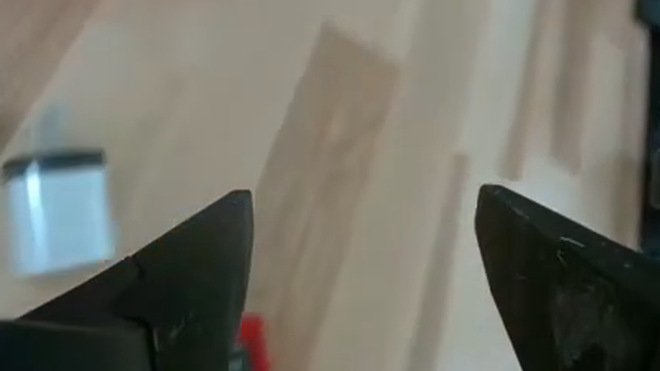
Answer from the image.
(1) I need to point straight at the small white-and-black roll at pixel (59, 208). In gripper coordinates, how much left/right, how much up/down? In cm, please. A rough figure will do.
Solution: It's 9 centimetres left and 2 centimetres down in the gripper's frame.
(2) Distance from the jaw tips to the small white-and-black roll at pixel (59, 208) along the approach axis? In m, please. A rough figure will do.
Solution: Approximately 0.04 metres.
